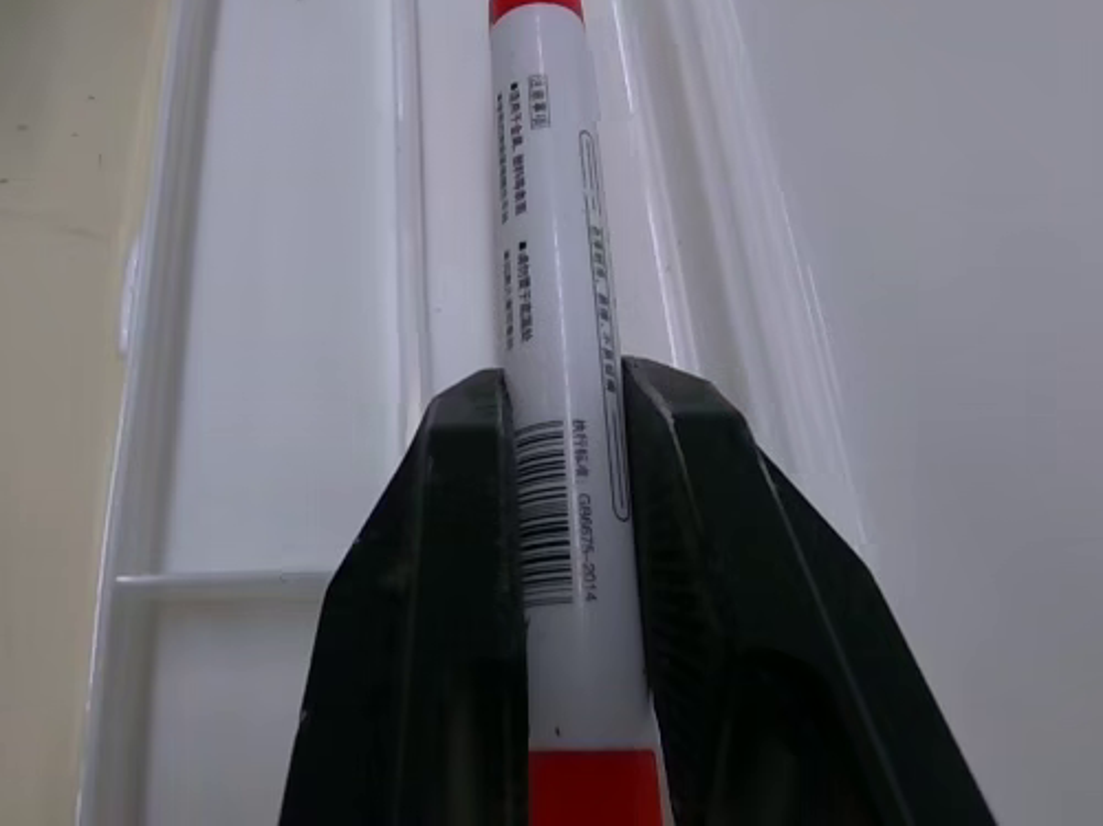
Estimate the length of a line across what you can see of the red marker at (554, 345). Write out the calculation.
Real size: about 1.2 cm
Endpoints: (504, 348), (618, 342)
Size in the image = sqrt((618 - 504)^2 + (348 - 342)^2) = 114 px
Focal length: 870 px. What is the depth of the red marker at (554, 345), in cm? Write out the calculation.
Depth = focal length * real size / size in the image = 870 * 1.2 / 114 = 9.2 cm
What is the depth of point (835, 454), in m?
0.130
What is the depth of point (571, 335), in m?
0.092
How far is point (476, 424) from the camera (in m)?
0.082
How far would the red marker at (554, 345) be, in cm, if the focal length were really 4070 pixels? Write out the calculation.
Depth = focal length * real size / size in the image = 4070 * 1.2 / 114 = 42.8 cm
